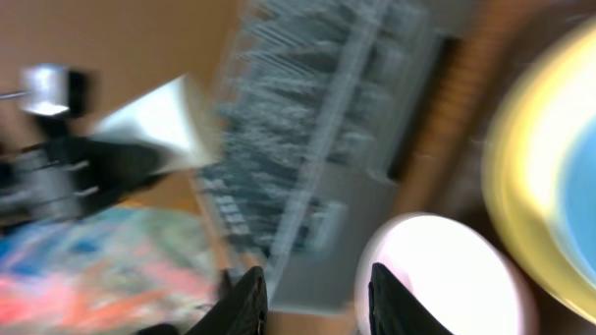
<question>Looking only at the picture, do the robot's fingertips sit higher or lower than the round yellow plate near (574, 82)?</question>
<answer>lower</answer>
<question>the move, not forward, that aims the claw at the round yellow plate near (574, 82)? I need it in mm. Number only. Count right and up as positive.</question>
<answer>[+166, +42]</answer>
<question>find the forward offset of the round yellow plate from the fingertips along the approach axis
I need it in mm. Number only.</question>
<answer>136</answer>
